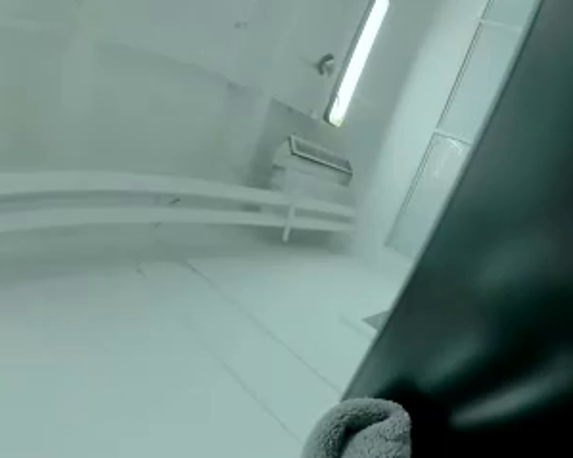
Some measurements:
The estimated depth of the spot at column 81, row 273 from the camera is 1.43 metres.
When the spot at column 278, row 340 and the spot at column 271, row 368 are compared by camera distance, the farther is the spot at column 278, row 340.
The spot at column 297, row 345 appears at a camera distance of 1.27 metres.
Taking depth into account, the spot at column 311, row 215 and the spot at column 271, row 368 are 1.82 metres apart.
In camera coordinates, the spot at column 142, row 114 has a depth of 2.12 metres.
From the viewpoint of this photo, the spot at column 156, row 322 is 1.19 metres away.
